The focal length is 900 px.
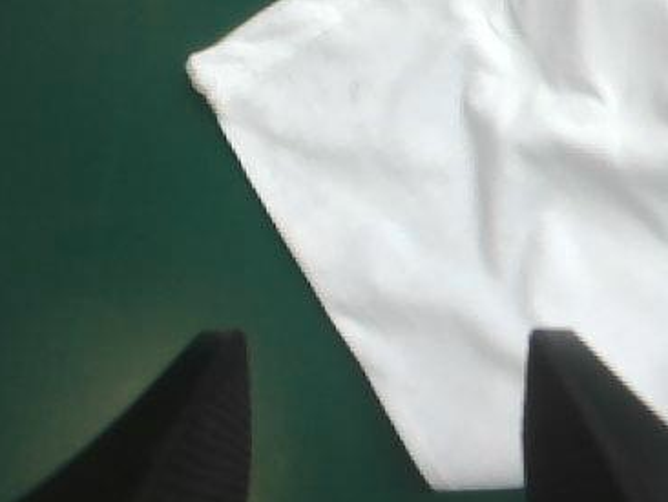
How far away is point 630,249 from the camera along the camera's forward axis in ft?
1.045

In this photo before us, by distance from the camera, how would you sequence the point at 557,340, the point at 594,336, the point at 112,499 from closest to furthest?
the point at 112,499 < the point at 557,340 < the point at 594,336

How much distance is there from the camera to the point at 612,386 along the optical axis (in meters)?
0.100

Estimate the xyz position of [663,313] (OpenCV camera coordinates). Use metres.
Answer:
(0.114, 0.022, 0.313)

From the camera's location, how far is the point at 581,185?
0.324 metres

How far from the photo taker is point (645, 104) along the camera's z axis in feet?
1.061

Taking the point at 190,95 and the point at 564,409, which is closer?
the point at 564,409

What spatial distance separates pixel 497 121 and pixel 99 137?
0.532 feet

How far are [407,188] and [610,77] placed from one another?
8.7cm

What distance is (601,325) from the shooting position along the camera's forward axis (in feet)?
1.042

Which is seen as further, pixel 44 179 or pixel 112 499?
pixel 44 179

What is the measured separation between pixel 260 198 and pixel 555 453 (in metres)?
0.262

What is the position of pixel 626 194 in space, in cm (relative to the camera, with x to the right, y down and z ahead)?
(10.5, -2.0, 32.0)

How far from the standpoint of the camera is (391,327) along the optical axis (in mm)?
336

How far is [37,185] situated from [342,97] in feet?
0.428

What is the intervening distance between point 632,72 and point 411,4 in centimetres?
9.0

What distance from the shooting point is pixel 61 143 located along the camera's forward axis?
1.237 feet

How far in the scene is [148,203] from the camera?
1.198ft

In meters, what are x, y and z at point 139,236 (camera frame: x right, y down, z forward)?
(-0.077, -0.006, 0.364)

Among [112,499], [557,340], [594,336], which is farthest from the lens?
[594,336]

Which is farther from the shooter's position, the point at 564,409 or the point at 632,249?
the point at 632,249

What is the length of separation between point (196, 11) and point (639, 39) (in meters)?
0.179

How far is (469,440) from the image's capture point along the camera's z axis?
32.5 cm
